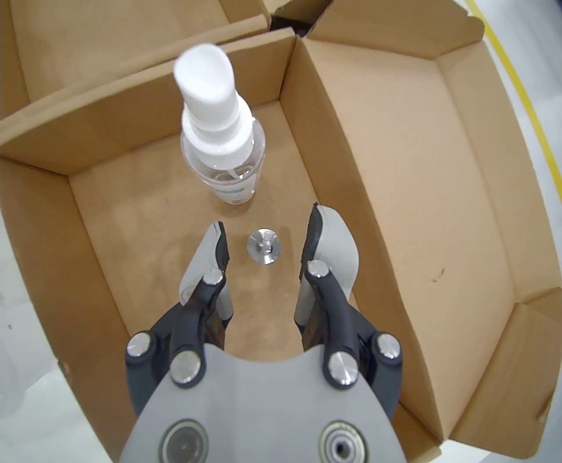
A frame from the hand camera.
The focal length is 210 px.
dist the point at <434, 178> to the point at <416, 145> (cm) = 3
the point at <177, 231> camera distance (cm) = 19
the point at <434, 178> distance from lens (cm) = 17
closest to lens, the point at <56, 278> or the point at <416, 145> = point at <56, 278>
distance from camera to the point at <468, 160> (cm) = 22
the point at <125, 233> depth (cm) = 18
